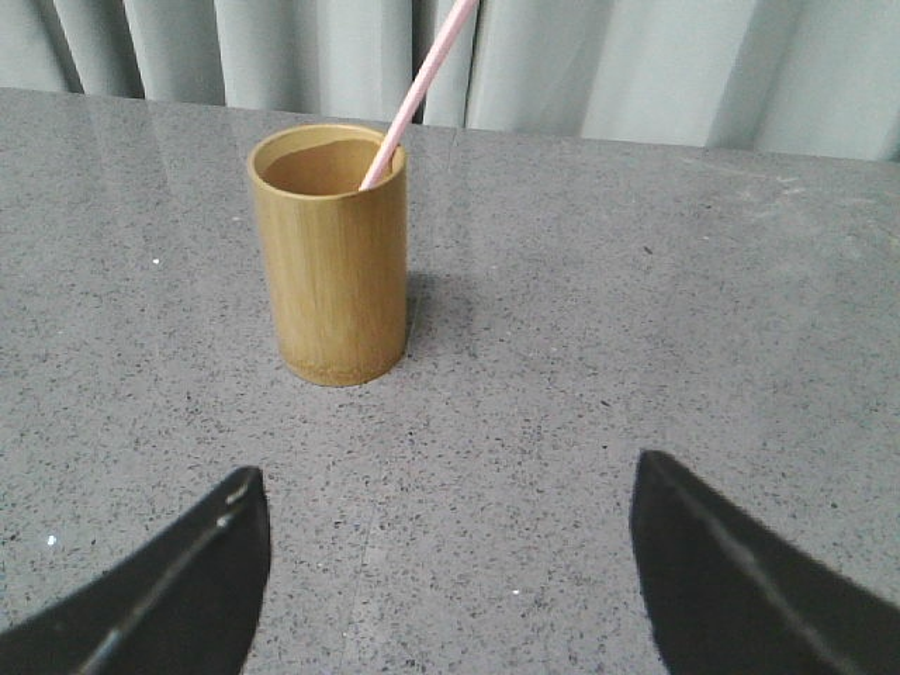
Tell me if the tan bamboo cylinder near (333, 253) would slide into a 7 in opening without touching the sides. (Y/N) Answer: Y
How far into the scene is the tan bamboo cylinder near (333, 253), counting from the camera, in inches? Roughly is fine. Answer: About 14 in
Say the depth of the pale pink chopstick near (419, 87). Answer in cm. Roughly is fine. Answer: About 35 cm
